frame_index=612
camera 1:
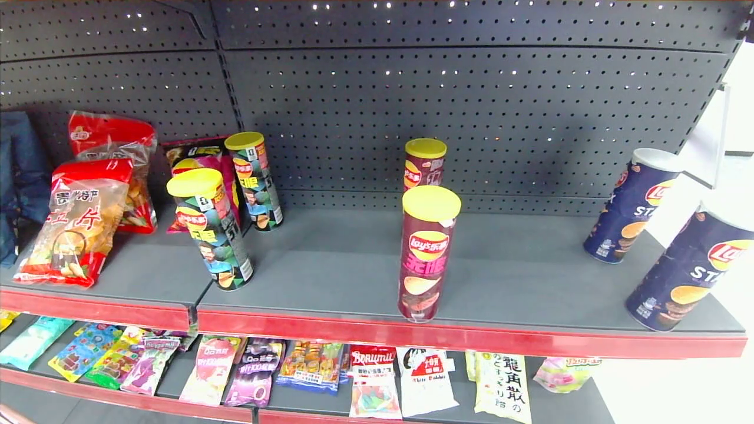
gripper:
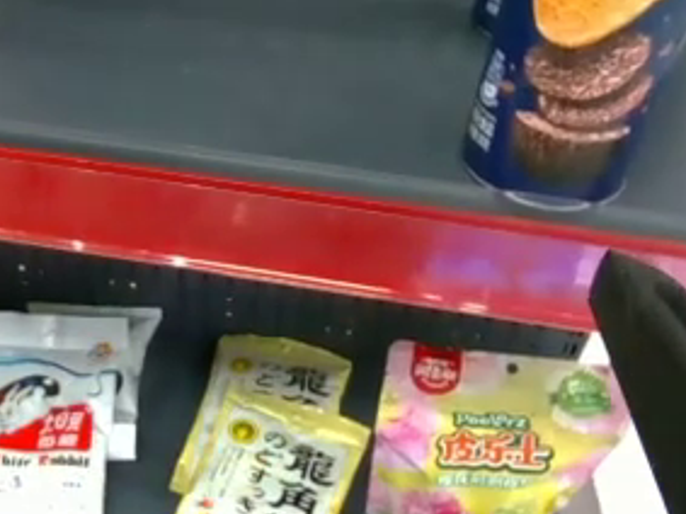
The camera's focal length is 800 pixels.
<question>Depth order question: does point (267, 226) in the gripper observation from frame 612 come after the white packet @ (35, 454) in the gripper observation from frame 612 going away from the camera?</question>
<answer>No.</answer>
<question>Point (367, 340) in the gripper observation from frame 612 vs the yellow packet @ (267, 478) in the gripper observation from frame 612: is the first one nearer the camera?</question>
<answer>No.</answer>
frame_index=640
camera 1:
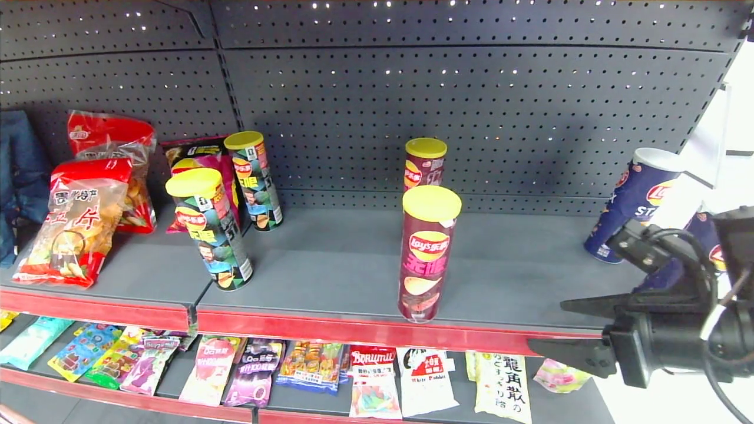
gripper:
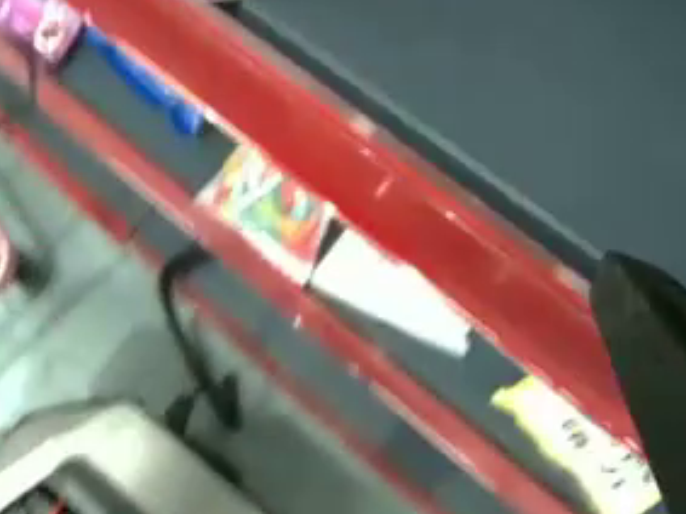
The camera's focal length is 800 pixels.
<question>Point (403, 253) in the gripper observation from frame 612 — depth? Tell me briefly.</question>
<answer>Somewhere near 33.2 cm.</answer>
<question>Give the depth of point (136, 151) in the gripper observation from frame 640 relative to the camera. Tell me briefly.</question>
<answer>Somewhere near 74.2 cm.</answer>
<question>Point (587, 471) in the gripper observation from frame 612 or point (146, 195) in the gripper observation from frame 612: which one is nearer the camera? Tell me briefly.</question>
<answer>point (146, 195) in the gripper observation from frame 612</answer>
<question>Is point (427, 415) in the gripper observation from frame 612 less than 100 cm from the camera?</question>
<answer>Yes.</answer>
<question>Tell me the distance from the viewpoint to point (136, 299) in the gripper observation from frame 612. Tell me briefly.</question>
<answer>Estimated at 80.4 cm.</answer>
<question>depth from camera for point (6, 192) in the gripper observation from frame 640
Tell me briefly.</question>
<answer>Roughly 133.5 cm.</answer>
